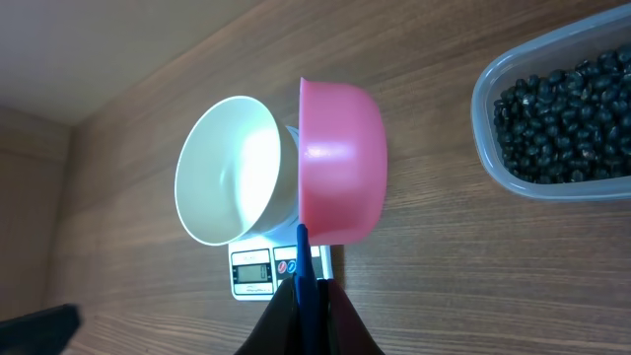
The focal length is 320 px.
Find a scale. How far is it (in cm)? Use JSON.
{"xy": [261, 255], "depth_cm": 39.9}
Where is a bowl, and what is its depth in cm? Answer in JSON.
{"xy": [238, 163], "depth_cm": 42.2}
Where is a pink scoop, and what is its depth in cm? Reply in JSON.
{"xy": [342, 151], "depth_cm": 11.0}
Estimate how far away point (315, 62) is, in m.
0.445
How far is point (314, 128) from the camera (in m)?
0.111
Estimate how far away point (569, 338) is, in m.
0.243
